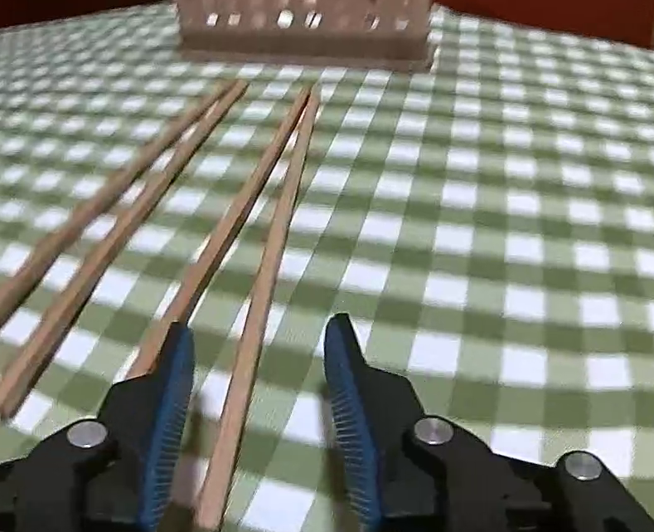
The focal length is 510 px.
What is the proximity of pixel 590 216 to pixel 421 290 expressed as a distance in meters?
0.09

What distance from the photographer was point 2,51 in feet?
1.40

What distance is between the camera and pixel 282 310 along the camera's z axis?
167 millimetres

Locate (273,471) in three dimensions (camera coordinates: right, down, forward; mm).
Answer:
(-13, 55, 128)

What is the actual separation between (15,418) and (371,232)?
0.472 ft

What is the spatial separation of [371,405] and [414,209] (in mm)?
124

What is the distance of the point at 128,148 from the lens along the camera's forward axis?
25.1 cm

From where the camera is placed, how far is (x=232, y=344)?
158 millimetres

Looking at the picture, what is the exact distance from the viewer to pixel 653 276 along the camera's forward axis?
0.17 metres

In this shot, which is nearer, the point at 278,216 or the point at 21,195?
the point at 278,216

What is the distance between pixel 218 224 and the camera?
19.2cm

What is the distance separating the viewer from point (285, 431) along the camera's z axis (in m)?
0.14

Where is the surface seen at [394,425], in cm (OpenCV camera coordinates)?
(1.3, 2.9, 8.9)

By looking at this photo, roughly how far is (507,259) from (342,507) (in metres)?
0.11

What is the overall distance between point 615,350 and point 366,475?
0.11m

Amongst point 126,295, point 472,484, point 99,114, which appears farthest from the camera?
point 99,114

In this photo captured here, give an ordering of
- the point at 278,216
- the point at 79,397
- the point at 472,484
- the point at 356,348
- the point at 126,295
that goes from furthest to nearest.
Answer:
the point at 278,216
the point at 126,295
the point at 79,397
the point at 356,348
the point at 472,484

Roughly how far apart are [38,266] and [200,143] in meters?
0.11

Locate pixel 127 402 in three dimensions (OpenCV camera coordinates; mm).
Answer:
(-37, 27, 90)

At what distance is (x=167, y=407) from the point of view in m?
0.09

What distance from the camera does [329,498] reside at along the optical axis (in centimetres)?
12.2

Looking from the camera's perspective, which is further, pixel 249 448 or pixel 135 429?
pixel 249 448

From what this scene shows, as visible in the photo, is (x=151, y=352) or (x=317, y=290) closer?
(x=151, y=352)
